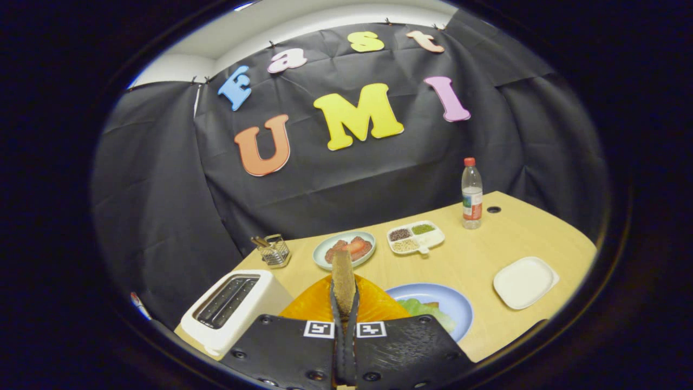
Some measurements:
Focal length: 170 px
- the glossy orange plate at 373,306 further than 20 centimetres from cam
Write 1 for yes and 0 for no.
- 0
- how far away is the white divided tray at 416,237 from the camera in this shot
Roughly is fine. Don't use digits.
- forty-seven centimetres
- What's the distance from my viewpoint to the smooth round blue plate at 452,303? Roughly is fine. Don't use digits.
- twenty centimetres
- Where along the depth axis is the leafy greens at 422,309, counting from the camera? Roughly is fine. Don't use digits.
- twenty centimetres
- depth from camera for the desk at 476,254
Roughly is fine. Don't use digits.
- thirty-two centimetres
